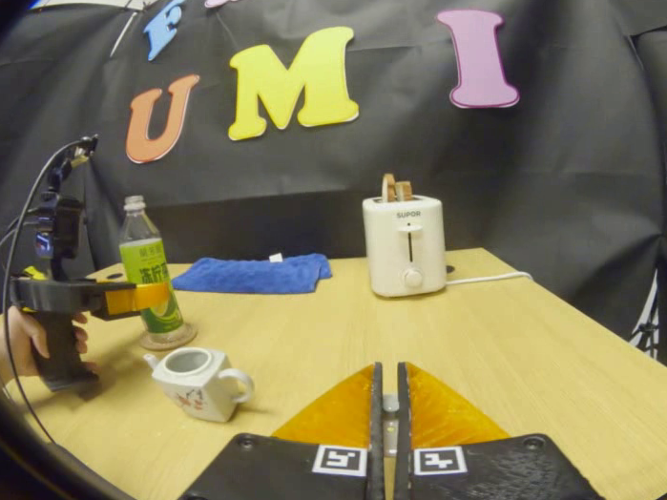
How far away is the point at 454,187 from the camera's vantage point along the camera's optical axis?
2.216 ft

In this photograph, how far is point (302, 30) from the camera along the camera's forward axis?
0.681 meters

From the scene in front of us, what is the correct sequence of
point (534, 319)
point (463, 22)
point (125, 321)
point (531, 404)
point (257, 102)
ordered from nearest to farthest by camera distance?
point (531, 404)
point (534, 319)
point (125, 321)
point (463, 22)
point (257, 102)

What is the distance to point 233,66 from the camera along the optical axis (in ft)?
2.501

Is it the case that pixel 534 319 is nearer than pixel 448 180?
Yes

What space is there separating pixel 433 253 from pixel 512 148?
0.387 m

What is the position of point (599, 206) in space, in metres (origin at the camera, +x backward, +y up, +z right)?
(-0.541, 0.124, 0.623)

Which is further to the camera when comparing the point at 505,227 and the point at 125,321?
the point at 505,227

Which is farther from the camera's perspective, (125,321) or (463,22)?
(463,22)

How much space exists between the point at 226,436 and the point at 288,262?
1.869 ft

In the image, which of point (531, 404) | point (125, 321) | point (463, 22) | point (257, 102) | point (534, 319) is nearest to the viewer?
point (531, 404)

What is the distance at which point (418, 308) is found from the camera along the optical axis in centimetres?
45.1

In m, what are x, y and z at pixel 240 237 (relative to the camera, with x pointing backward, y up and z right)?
(-0.864, 0.042, -0.264)

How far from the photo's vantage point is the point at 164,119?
2.822 feet

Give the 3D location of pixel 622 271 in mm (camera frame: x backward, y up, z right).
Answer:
(-546, -61, 728)

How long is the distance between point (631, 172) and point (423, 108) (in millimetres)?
553

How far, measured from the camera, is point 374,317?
0.444 meters

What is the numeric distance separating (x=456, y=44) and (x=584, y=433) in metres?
0.839

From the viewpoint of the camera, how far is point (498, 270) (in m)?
0.576

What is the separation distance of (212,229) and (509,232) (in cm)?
80.3

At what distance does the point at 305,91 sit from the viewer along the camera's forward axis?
2.351ft

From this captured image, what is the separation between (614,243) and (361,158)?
0.681 m

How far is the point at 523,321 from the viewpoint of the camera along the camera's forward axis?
0.346 meters
